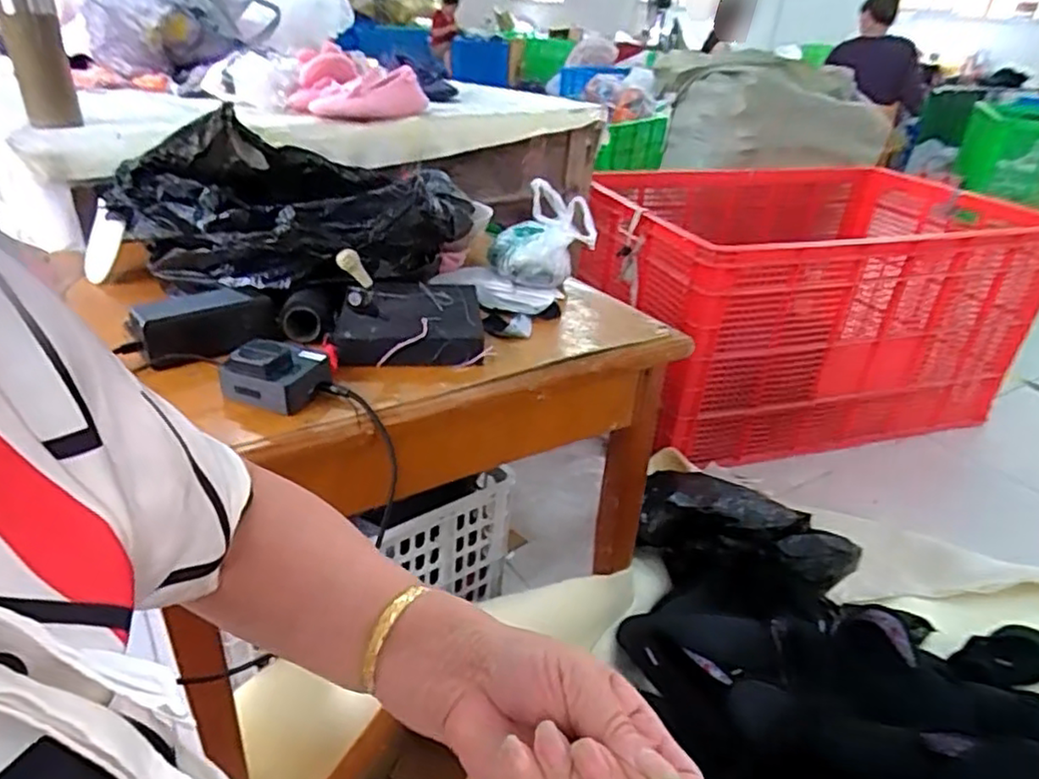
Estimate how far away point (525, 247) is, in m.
0.829
